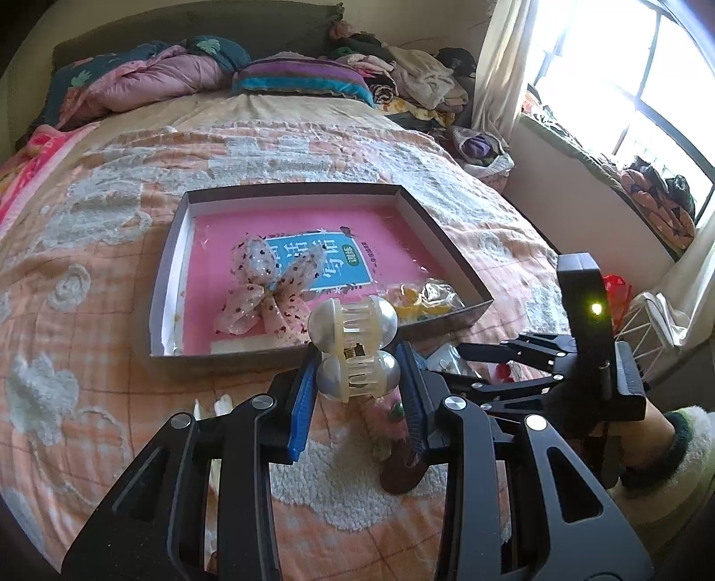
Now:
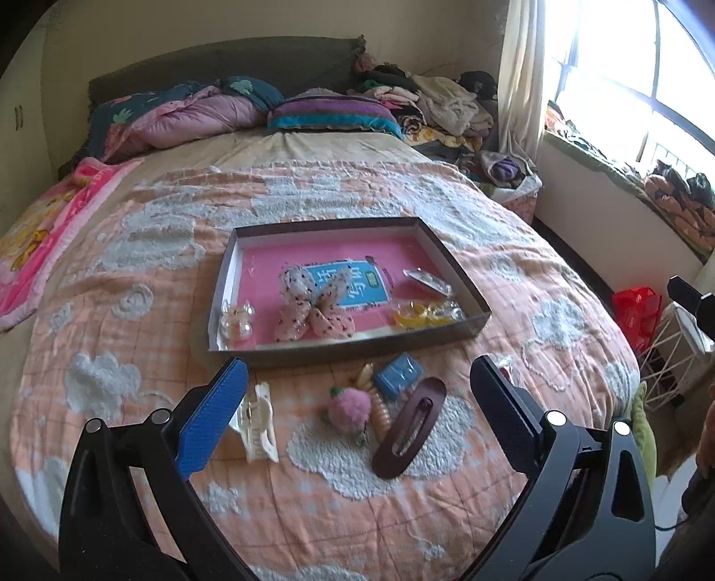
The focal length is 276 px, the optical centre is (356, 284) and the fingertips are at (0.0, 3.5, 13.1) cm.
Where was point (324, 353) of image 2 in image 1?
[298, 353]
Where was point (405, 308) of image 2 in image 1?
[395, 293]
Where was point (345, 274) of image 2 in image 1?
[313, 254]
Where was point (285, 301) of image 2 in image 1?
[237, 282]
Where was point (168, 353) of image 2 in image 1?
[107, 353]
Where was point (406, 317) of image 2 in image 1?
[397, 304]
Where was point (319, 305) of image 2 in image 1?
[277, 293]
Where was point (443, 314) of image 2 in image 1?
[439, 301]
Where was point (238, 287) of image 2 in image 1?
[189, 264]
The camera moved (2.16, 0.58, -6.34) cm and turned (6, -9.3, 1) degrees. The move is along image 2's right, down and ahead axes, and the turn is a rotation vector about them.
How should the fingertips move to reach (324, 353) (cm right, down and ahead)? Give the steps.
In image 1: (298, 353)
Lens distortion: small
Corrected for the turn = (298, 353) rotated by (-6, 9.3, -1) degrees = (344, 384)
Parallax in y = 384 - 353 = 31 px
Pixels from centre = 384 - 284 = 100 px
Depth = (focal length × move down - pixels from centre × move ahead) / parallax = (276 × 0.58 - 100 × (-6.34)) / 31 = (160.08 - (-634)) / 31 = 794.08 / 31 = 25.6 cm
Right of the camera ≈ -3.1 cm
Down from the camera ≈ 6.5 cm
From the fingertips = (right, down, depth) - fingertips = (-3.1, 6.5, 25.6) - (0.0, 3.5, 13.1) = (-3.1, 3.0, 12.5) cm
Between the fingers? no
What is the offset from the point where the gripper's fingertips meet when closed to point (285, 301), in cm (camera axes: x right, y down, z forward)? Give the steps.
In image 1: (237, 282)
Lens distortion: too large to triangulate
Depth by eye ≈ 29.3 cm
Right of the camera ≈ -7.7 cm
Down from the camera ≈ 1.8 cm
From the fingertips = (right, down, depth) - fingertips = (-7.7, 1.8, 29.3) - (0.0, 3.5, 13.1) = (-7.7, -1.7, 16.2) cm
Between the fingers? no
